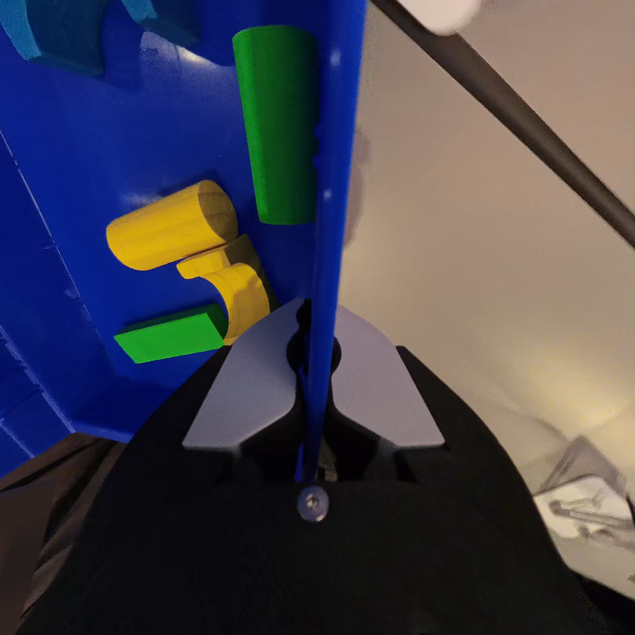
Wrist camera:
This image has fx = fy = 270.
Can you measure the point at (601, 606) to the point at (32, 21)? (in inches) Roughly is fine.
89 in
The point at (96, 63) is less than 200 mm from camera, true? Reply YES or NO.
YES
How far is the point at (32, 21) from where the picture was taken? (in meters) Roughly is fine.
0.09 m
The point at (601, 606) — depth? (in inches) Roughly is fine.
47 in
